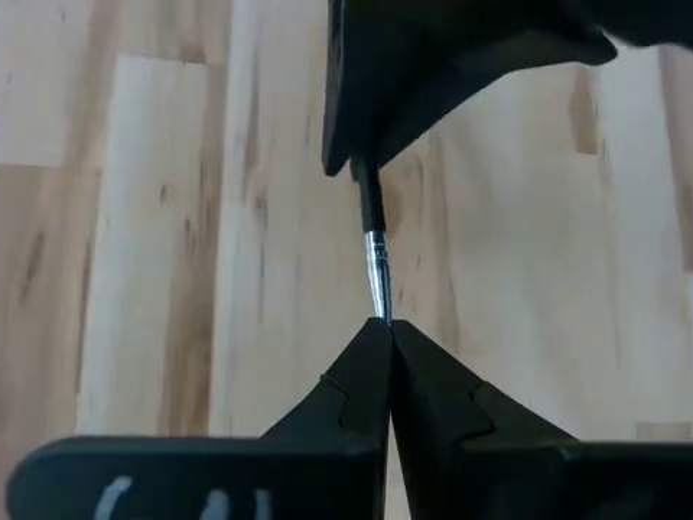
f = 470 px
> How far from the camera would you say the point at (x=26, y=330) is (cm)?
About 16.0 cm.
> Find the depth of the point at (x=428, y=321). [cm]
Roughly 19.0 cm from the viewpoint.
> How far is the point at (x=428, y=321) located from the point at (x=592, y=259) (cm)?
Estimated: 8.6 cm.
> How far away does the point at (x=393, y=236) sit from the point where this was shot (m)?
Approximately 0.194 m.
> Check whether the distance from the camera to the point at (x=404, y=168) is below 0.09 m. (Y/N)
N
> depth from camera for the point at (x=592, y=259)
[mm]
The depth is 212 mm.
